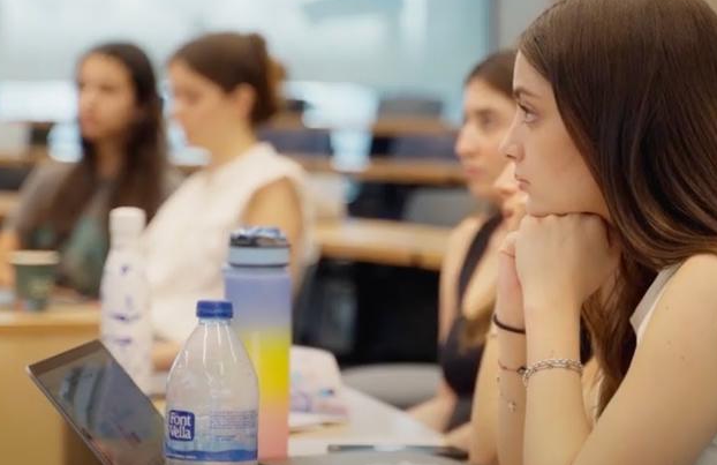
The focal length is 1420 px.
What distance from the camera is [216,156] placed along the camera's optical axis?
3358 millimetres

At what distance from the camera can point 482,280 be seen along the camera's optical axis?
8.74 ft

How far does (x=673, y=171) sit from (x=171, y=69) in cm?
209

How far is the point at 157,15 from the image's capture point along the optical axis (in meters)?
9.18

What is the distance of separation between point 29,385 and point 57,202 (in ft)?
5.27

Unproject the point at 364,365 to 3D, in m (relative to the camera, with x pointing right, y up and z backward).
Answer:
(0.03, -0.53, -5.68)

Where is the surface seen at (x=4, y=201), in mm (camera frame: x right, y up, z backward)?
(-1530, 134, -6121)

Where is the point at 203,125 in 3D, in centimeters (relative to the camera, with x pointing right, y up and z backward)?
(-37, 25, -337)

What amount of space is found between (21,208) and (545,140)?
2867 millimetres

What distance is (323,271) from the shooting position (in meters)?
5.95

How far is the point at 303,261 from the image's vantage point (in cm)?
338

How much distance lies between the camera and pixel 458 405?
106 inches

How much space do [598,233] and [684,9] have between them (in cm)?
28

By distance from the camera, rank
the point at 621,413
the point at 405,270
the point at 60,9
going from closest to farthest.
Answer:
the point at 621,413
the point at 405,270
the point at 60,9

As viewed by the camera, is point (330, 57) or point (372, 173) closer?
point (372, 173)

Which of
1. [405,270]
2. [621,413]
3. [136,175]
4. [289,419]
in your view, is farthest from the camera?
[405,270]

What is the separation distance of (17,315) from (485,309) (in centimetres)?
84

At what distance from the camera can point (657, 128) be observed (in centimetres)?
151

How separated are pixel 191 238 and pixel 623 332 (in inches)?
64.2

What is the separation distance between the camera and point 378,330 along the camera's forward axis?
572 centimetres

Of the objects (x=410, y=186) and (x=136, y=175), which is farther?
(x=410, y=186)

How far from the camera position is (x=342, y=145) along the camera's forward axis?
9.62 meters

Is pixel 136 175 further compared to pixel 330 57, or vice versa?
pixel 330 57
